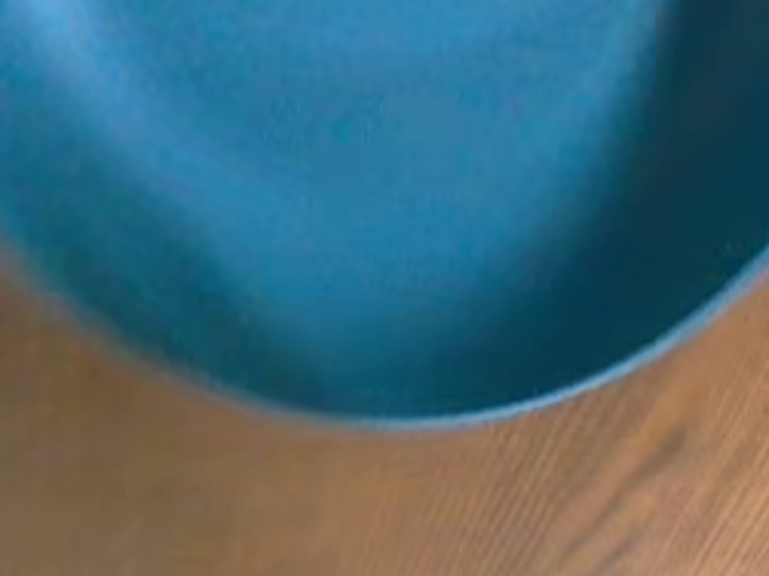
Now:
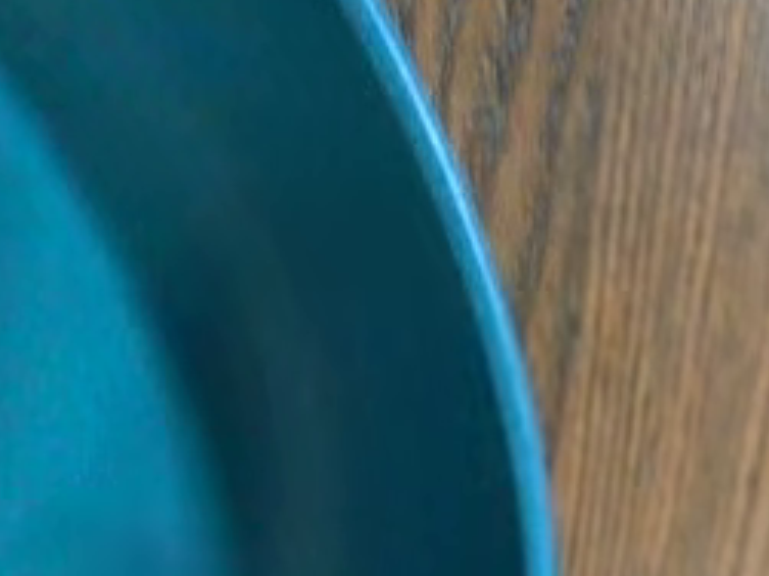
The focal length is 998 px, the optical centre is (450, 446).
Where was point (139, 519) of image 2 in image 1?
[605, 21]
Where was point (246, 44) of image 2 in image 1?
out of view
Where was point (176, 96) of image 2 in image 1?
out of view
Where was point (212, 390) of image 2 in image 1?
out of view
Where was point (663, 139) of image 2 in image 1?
out of view
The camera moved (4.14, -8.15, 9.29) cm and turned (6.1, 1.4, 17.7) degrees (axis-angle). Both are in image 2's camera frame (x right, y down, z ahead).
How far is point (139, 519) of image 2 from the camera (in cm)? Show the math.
Same point in image 1: (605, 21)
Lens distortion: small
With the camera's turn undone = (605, 21) rotated by (-6.1, -1.4, -17.7) degrees = (460, 119)
Parallax in y = 119 - 519 = -400 px
Pixels from centre = 119 - 446 = -327 px
Depth = (focal length * move down - pixels from centre * move ahead) / parallax = (998 * (-8.15) - (-327) * 9.29) / (-400) = (-8133.7 - (-3037.83)) / (-400) = -5095.87 / (-400) = 12.7 cm
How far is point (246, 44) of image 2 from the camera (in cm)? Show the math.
Same point in image 1: out of view, so can't triangulate
Depth ≈ 10.1 cm
